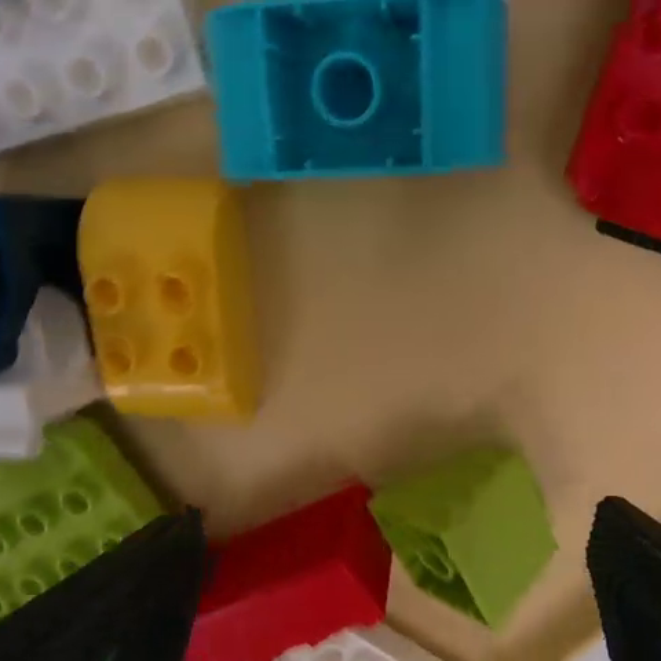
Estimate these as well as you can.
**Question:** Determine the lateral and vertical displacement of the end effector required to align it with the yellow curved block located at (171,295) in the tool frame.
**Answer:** Left by 5.1 centimetres, up by 2.7 centimetres

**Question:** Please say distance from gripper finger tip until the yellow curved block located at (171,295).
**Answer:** Roughly 7.3 centimetres

